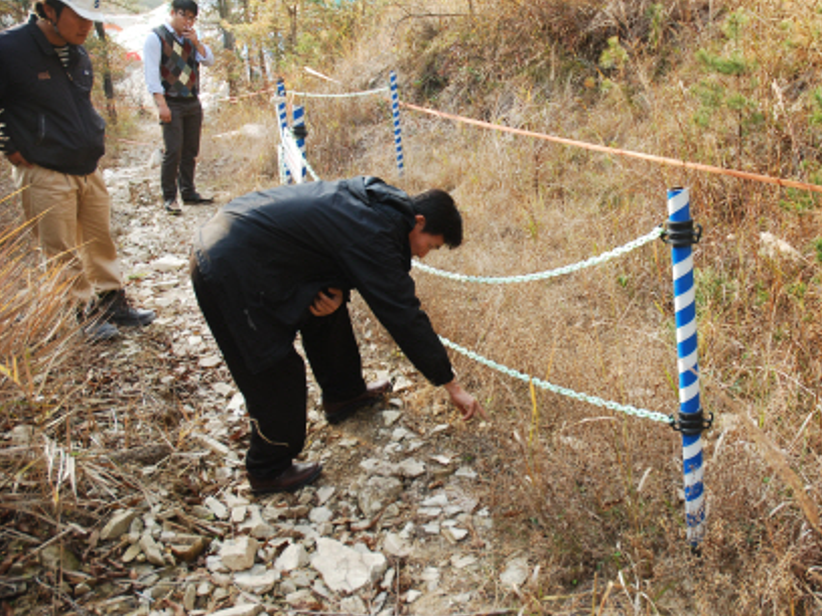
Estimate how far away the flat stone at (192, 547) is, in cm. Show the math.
Edges: (171, 552), (209, 542)
True span: about 15.5 cm
Span in pixels = sqrt((209 - 171)^2 + (552 - 542)^2) = 39 px
Focal length: about 610 px
Depth = focal length * true span / span in pixels = 610 * 15.5 / 39 = 242.4 cm
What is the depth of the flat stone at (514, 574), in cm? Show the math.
Edges: (514, 558), (514, 589)
True span: about 11.9 cm
Span in pixels = 589 - 558 = 31 px
Depth = focal length * true span / span in pixels = 610 * 11.9 / 31 = 234.2 cm
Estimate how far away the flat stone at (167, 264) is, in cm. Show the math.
Edges: (151, 265), (187, 261)
True span: about 34.2 cm
Span in pixels = sqrt((187 - 151)^2 + (265 - 261)^2) = 36 px
Depth = focal length * true span / span in pixels = 610 * 34.2 / 36 = 579.5 cm
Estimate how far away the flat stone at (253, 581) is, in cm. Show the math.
Edges: (233, 574), (274, 584)
True span: about 16.5 cm
Span in pixels = sqrt((274 - 233)^2 + (584 - 574)^2) = 42 px
Depth = focal length * true span / span in pixels = 610 * 16.5 / 42 = 239.6 cm
